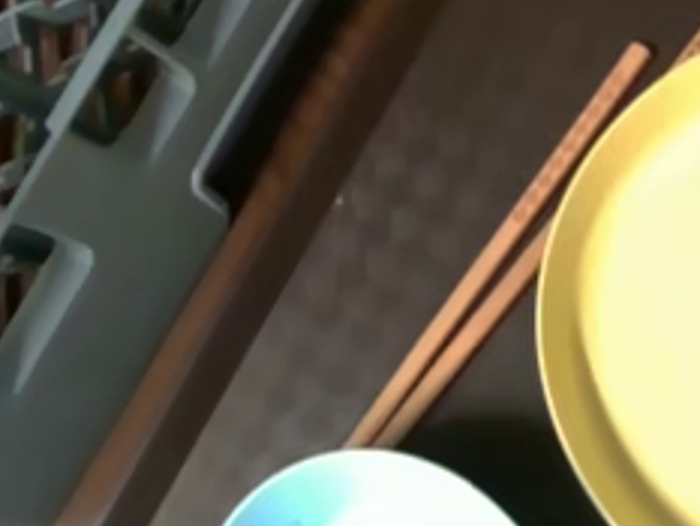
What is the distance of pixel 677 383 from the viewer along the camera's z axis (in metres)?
0.303

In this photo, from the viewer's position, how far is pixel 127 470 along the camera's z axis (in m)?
0.374

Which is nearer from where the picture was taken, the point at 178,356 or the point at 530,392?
the point at 530,392

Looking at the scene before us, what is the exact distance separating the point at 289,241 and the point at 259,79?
0.205 feet

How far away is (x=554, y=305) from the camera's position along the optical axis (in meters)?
0.312

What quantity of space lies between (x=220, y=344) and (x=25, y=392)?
7.3 cm

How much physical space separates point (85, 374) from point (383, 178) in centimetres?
13.3

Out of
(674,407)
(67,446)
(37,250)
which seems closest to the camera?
(674,407)

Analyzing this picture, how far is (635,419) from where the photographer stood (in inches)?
12.04

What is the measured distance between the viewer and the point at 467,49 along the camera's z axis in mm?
359

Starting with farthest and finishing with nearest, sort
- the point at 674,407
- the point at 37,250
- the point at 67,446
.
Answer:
the point at 67,446, the point at 37,250, the point at 674,407

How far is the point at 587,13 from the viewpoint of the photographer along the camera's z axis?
342 millimetres

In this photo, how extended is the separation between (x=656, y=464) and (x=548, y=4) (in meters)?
0.163

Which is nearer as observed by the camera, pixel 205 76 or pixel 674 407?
pixel 674 407

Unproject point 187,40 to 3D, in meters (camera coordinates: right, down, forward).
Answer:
(-0.056, -0.077, 0.333)

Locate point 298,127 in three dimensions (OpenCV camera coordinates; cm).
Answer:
(-2.0, -5.3, 38.0)

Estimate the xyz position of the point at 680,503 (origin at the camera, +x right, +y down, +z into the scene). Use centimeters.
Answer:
(9.8, 7.1, 29.6)

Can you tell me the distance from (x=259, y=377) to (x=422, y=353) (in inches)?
2.56

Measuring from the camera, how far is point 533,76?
0.345 meters

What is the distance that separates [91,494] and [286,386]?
9.7 cm

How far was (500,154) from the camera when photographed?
34.3cm

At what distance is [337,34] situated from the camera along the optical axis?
0.381 metres
